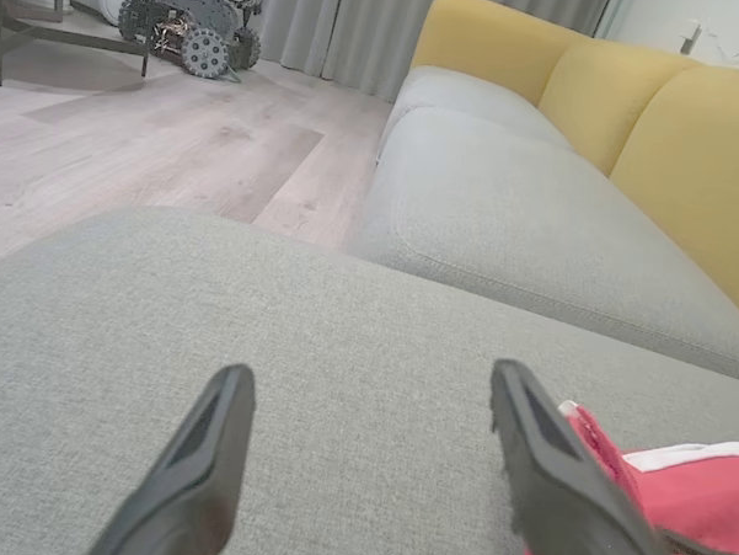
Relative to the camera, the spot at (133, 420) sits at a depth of 11 inches.
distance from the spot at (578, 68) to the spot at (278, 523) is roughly 96 inches
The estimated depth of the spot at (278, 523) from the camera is 10 inches.
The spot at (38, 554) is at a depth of 8 inches.
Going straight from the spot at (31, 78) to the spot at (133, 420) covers 82 inches.
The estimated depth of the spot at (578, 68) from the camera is 93 inches.
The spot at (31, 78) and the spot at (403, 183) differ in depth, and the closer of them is the spot at (403, 183).
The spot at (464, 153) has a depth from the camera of 44 inches.
